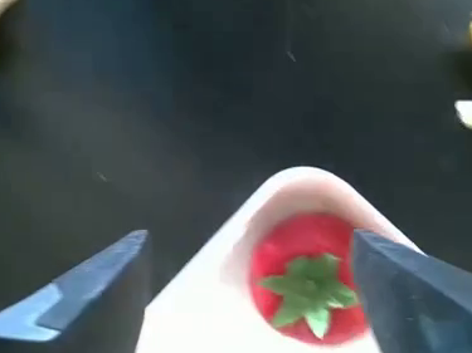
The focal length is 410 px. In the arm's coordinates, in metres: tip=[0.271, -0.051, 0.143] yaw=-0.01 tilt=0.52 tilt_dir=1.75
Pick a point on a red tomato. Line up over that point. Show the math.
Red tomato: pixel (310, 280)
Going straight down, the gripper lands at: (262, 243)
Gap right in the picture ≈ 0.022 m
Gap up in the picture ≈ -0.017 m
Picture right, in the arm's axes = (cos(yaw), sin(yaw)) = (cos(-0.01), sin(-0.01)) = (1.000, -0.010)
Picture up, in the arm's axes = (-sin(yaw), cos(yaw)) = (0.010, 1.000)
Move = gap right * picture right + gap up * picture up = 0.022 * (1.000, -0.010) + (-0.017) * (0.010, 1.000) = (0.022, -0.017) m
New position = tip + move = (0.271, -0.051) + (0.022, -0.017) = (0.293, -0.068) m
Length of the move = sqrt(0.022^2 + (-0.017)^2) = 0.028 m
Lined up already (within 0.02 m)? 0.028 >= 0.02, so no
